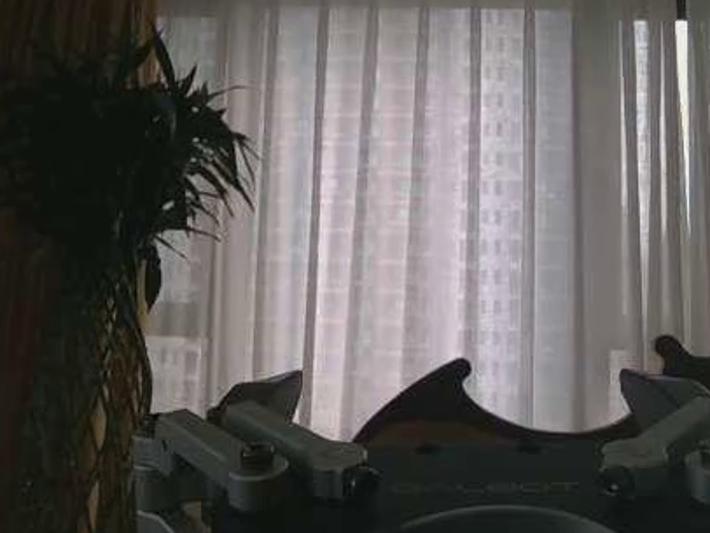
<question>Give me the depth of the spot at <380, 322>.
1: 18ft
2: 8ft</question>
<answer>2</answer>
<question>Give me the depth of the spot at <520, 324>.
1: 4ft
2: 8ft</question>
<answer>2</answer>
<question>Give me the depth of the spot at <404, 35>.
1: 8ft
2: 18ft</question>
<answer>1</answer>
<question>Give me the depth of the spot at <429, 294>.
1: 8ft
2: 4ft
3: 39ft
4: 18ft</question>
<answer>1</answer>
<question>Give me the depth of the spot at <663, 263>.
1: 8ft
2: 5ft
3: 3ft
4: 12ft</question>
<answer>1</answer>
<question>Give me the depth of the spot at <539, 385>.
1: 13ft
2: 8ft</question>
<answer>2</answer>
